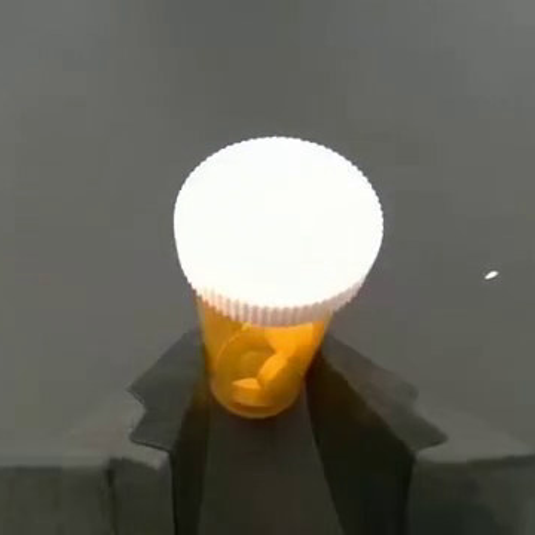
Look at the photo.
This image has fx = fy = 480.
[INFO] the white cap width, estimated: 28 mm
[INFO] lens-to-white cap distance: 65 mm
